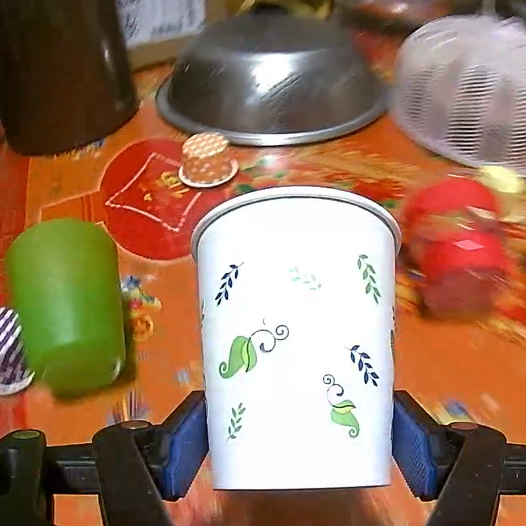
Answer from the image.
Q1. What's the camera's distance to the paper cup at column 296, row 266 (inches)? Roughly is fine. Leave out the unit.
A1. 5

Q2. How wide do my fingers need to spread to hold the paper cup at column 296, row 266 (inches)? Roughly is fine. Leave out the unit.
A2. 2

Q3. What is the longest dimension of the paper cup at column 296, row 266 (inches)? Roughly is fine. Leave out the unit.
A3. 3

